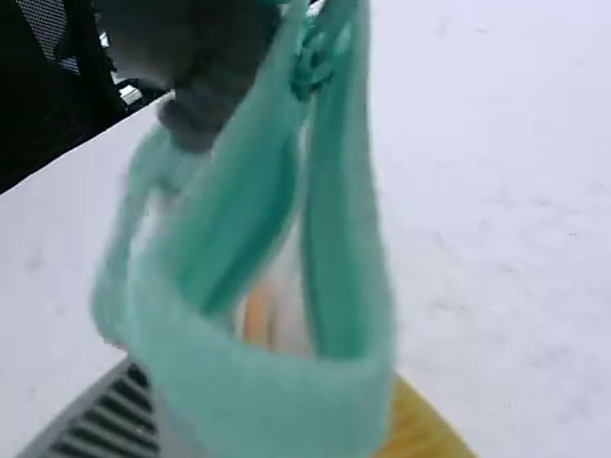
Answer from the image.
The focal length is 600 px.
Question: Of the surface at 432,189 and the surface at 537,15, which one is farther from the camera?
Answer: surface at 537,15

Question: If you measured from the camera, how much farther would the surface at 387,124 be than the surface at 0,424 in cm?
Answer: 11.6

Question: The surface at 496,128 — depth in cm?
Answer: 39.4

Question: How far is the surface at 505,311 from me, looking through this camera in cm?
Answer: 28.9

